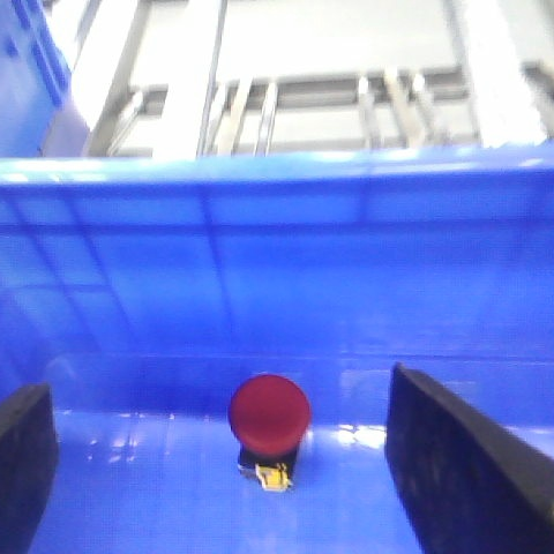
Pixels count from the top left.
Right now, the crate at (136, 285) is 0.19 meters from the gripper tips.
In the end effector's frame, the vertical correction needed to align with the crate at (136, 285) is 0.05 meters down.
